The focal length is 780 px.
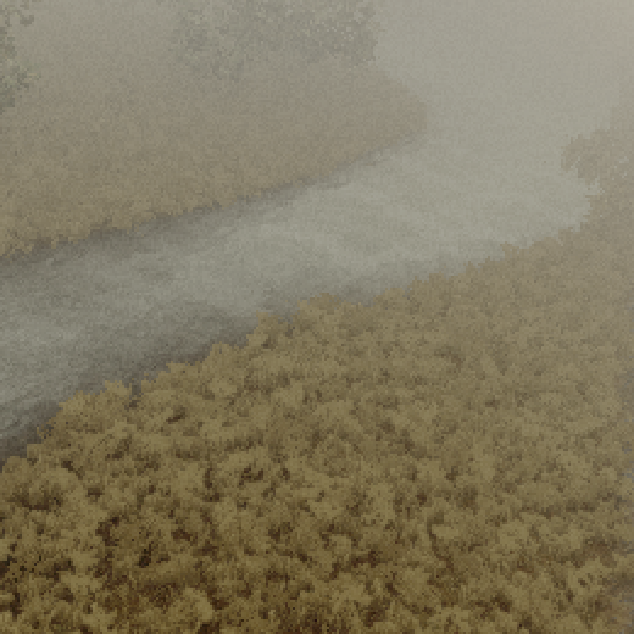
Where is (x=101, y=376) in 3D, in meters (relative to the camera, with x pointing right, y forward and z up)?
(-4.21, 16.86, -1.05)

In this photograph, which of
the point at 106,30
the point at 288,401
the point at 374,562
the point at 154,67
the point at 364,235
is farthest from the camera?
the point at 106,30

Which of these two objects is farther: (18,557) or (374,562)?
(374,562)

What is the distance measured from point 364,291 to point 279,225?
4560 mm

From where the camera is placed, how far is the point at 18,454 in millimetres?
14613

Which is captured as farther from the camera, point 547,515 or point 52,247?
point 52,247

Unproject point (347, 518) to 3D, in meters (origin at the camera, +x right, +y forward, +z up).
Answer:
(0.62, 13.96, -3.32)

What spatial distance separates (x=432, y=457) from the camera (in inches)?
602

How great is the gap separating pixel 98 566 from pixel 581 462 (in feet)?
29.2

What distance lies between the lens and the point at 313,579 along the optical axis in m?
12.5

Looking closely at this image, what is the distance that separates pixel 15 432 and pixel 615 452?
11532 mm

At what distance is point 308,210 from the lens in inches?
1043

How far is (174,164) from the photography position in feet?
87.2

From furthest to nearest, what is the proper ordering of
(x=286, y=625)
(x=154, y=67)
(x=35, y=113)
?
1. (x=154, y=67)
2. (x=35, y=113)
3. (x=286, y=625)

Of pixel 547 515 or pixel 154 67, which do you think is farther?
pixel 154 67

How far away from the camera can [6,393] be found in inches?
633

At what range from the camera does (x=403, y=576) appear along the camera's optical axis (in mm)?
12726

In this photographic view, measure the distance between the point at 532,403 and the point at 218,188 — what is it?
1283cm

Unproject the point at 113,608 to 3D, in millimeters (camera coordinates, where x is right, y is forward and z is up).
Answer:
(-2740, 12208, -3972)

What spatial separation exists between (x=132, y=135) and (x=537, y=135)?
24034 mm

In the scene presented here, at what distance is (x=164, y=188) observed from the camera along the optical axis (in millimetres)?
25075

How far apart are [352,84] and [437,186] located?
13.9m
